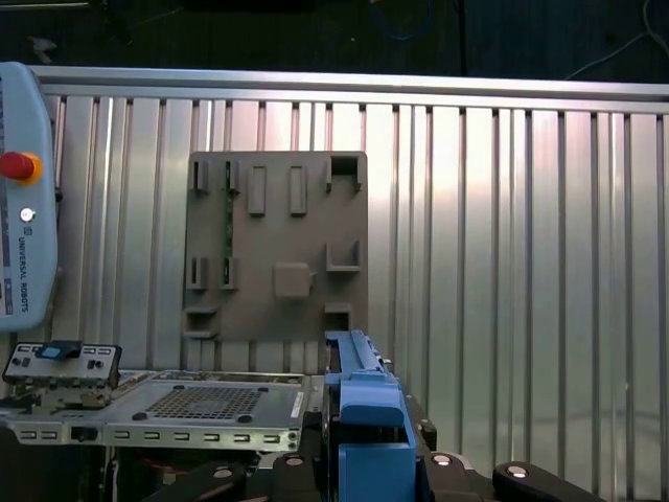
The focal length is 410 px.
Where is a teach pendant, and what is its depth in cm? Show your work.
Position in the image: (21, 188)
Endpoints: (28, 69), (28, 329)
Size in the image = 329 - 69 = 260 px
Physical size ≈ 28.3 cm
Distance = focal length · physical size / size in the image = 410 · 28.3 / 260 = 44.6 cm
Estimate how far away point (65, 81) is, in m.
0.488
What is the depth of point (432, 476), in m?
0.102
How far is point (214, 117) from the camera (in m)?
0.487
